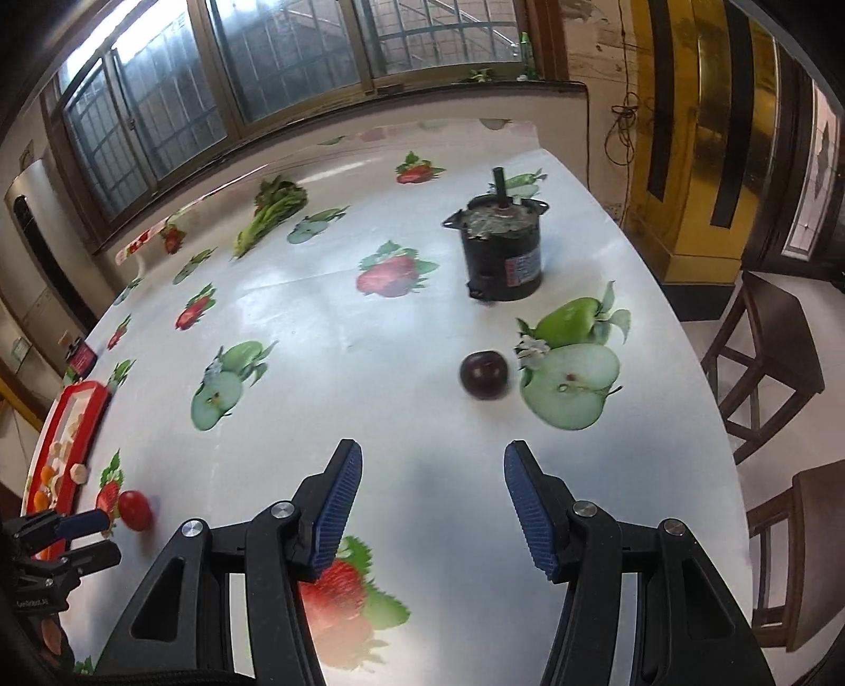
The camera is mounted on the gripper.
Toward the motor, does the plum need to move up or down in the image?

up

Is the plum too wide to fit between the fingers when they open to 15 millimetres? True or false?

true

